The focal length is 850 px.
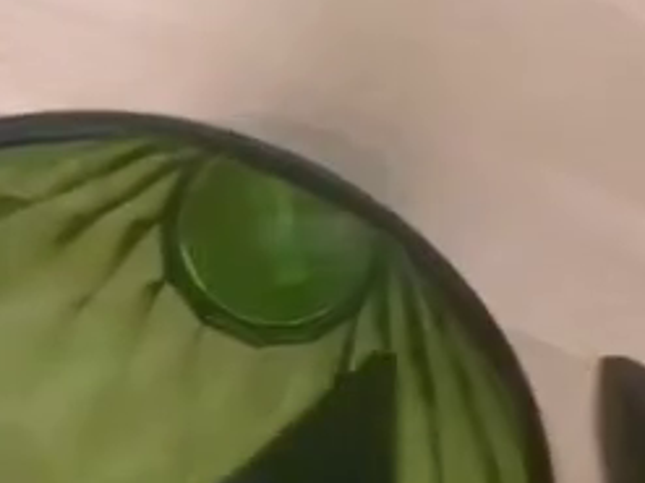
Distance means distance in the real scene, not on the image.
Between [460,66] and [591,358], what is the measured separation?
88 millimetres

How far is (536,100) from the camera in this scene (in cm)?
21.6

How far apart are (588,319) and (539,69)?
0.07 metres

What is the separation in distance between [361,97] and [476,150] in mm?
33

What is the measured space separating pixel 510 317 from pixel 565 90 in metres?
0.06

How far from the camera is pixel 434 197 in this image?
22.4 cm

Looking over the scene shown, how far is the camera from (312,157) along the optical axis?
22.2 centimetres

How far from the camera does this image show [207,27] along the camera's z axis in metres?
0.22

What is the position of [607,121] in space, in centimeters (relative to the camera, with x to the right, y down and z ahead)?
(7.5, -3.2, 21.5)

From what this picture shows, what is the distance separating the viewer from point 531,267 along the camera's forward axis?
0.23 meters

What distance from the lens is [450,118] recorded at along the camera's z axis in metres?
0.22

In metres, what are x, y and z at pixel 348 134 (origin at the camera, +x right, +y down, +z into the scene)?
(0.007, -0.028, 0.222)

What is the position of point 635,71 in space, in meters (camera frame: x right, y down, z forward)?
(0.081, -0.044, 0.212)

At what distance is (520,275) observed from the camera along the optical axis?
0.744ft

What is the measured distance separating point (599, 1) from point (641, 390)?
0.14m

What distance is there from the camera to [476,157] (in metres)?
0.22

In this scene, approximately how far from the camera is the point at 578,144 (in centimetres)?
21.7
